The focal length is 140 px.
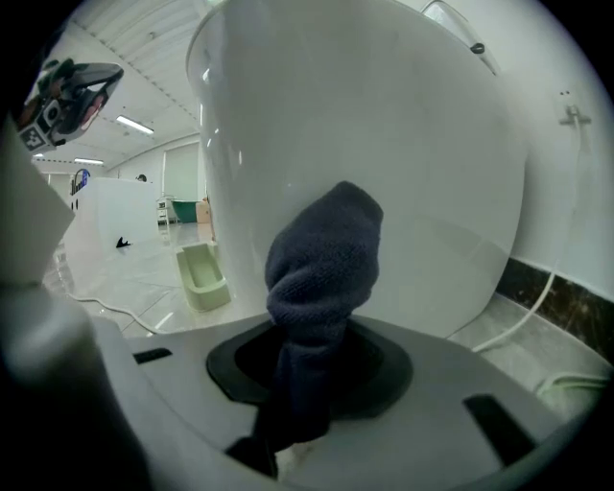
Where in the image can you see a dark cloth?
(320,259)

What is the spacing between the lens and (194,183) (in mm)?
3327

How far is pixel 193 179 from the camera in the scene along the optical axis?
3.295 meters
